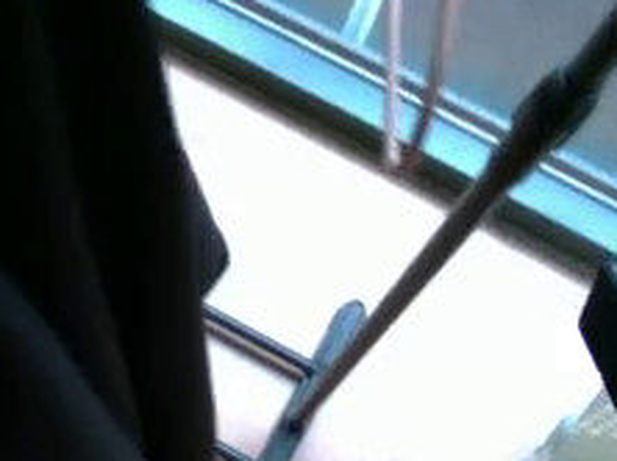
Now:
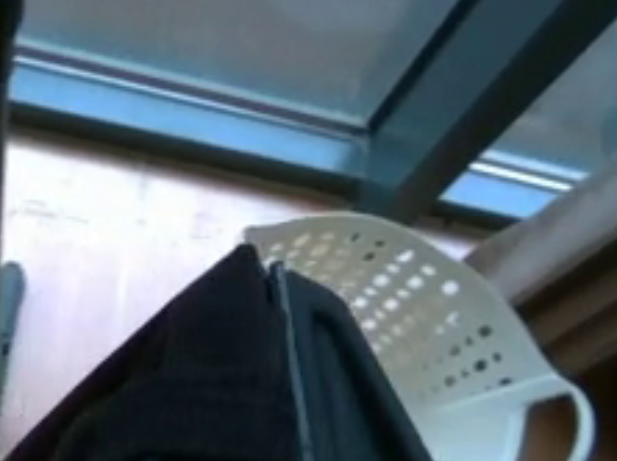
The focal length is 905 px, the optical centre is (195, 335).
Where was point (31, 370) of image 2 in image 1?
[343, 410]
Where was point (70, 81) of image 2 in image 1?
[471, 140]
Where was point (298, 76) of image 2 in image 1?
out of view
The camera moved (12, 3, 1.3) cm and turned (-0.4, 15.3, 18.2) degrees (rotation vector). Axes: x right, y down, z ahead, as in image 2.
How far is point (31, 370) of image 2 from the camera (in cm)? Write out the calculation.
Same point in image 1: (343, 410)
Lens distortion: small
Without the rotation = (343, 410) rotated by (0.4, -15.3, -18.2) degrees = (119, 392)
Parallax in x = 119 - 31 = 88 px
Pixels from centre = 119 - 195 = -76 px
Depth = (focal length × move right - pixels from centre × move ahead) / parallax = (905 × 12 - (-76) × 1.3) / 88 = (10860 - (-98.8)) / 88 = 10958.8 / 88 = 124.5 cm
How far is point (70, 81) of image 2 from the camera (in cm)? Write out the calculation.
Same point in image 1: (471, 140)
Lens distortion: small
Without the rotation = (471, 140) rotated by (0.4, -15.3, -18.2) degrees = (153, 104)
Parallax in x = 153 - 70 = 83 px
Pixels from centre = 153 - 195 = -42 px
Depth = (focal length × move right - pixels from centre × move ahead) / parallax = (905 × 12 - (-42) × 1.3) / 83 = (10860 - (-54.6)) / 83 = 10914.6 / 83 = 131.5 cm
